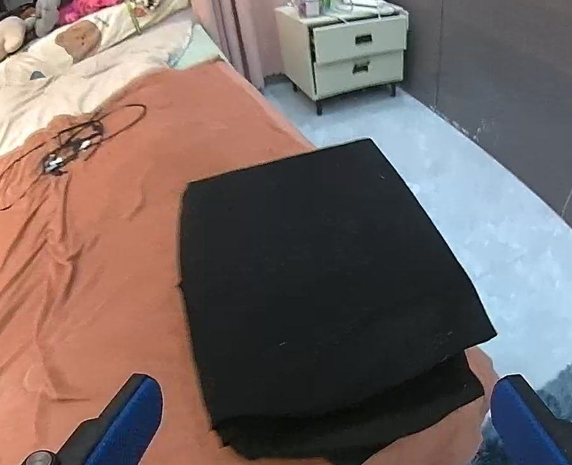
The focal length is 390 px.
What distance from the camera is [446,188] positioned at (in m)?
1.19

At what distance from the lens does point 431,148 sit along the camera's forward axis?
52.19 inches

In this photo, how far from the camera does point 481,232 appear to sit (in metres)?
1.04

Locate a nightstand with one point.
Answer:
[350,49]

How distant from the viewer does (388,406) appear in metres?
0.25

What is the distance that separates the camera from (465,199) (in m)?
1.14

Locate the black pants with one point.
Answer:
[325, 294]

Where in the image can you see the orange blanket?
(64,294)

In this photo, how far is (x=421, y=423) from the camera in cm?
24.1

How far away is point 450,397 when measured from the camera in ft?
0.82

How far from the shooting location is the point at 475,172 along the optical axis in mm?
1220
